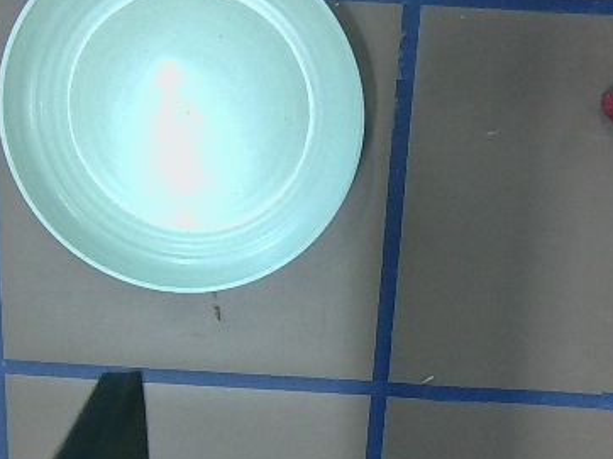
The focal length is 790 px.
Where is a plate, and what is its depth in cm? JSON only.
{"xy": [182, 99], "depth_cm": 44.1}
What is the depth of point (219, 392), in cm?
49.4
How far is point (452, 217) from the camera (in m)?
0.46
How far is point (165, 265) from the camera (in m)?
0.45
